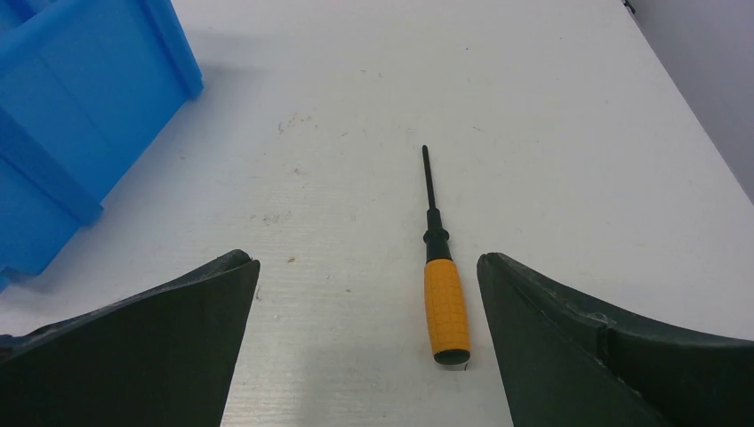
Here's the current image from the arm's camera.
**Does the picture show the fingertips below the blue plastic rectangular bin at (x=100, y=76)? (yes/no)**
yes

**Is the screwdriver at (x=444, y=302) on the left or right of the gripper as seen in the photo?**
right

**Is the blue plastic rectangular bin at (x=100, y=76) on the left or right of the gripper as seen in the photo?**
left

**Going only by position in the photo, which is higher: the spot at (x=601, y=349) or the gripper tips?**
the gripper tips

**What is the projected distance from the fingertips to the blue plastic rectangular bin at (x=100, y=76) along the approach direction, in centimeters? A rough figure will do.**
15

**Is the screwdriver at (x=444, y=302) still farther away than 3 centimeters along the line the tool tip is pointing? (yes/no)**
no

